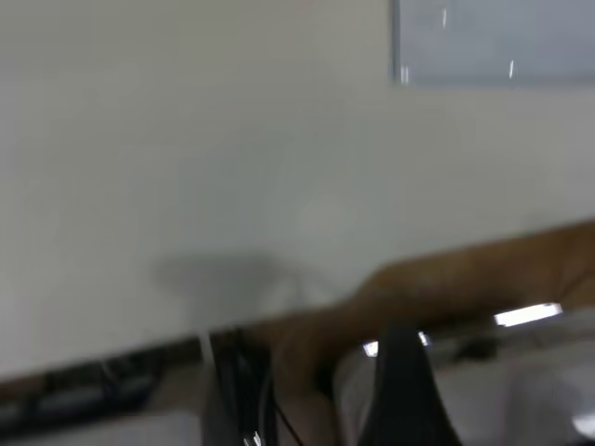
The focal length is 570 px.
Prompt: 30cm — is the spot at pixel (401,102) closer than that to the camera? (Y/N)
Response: N

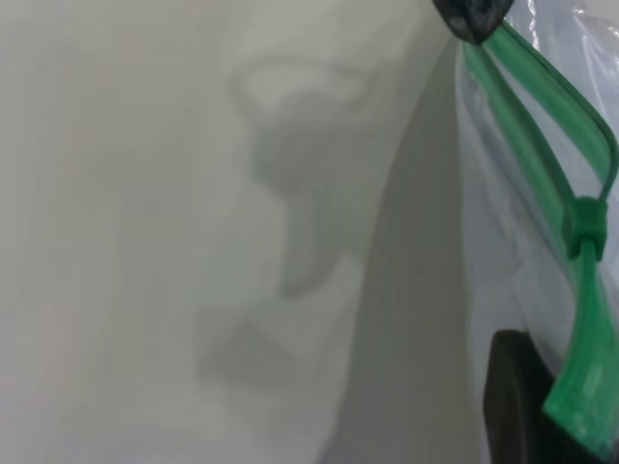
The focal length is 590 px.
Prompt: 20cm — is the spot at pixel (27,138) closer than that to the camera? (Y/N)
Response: N

